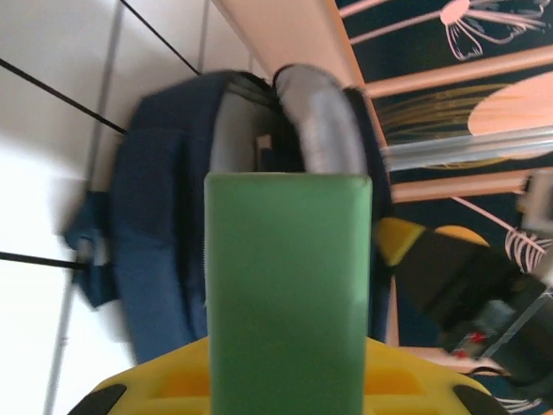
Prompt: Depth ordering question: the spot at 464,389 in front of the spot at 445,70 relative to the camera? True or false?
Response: True

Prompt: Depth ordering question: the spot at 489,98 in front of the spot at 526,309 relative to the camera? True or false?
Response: False

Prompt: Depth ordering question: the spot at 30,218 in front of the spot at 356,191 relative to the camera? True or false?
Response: False

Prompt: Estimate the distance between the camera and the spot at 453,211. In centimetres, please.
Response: Around 78.4 cm

